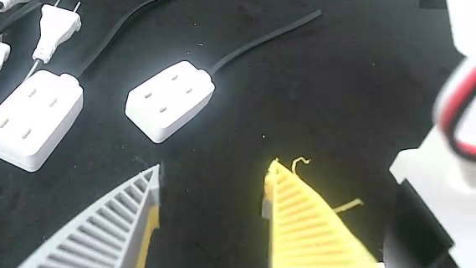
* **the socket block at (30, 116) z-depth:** 19 centimetres
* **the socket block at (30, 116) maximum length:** 6 centimetres
